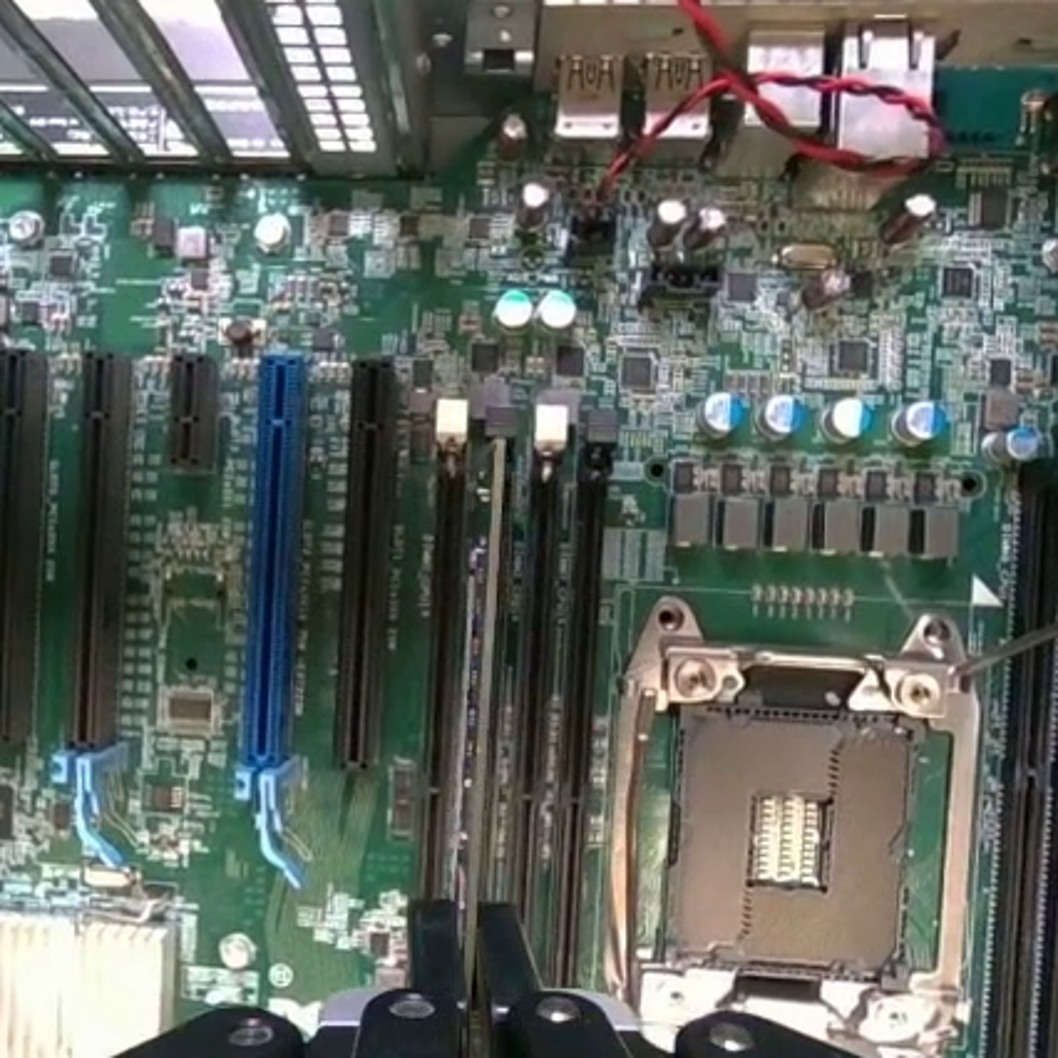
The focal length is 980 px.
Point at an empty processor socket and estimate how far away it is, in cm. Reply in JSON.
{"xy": [803, 823], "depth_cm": 21.4}
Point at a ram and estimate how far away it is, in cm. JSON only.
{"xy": [480, 679], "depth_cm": 21.6}
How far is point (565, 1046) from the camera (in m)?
0.094
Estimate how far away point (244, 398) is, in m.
0.225
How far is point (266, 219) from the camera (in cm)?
22.2
